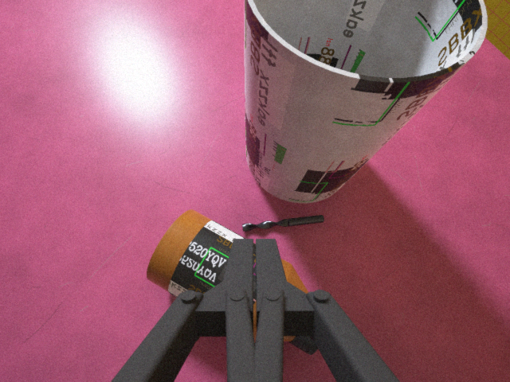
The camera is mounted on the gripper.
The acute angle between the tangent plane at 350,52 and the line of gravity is 2°.
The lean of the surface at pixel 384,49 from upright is 2°.
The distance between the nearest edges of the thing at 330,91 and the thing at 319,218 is 1 centimeter.
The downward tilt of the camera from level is 67°.
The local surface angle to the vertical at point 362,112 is 2°.
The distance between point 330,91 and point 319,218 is 12 centimeters.
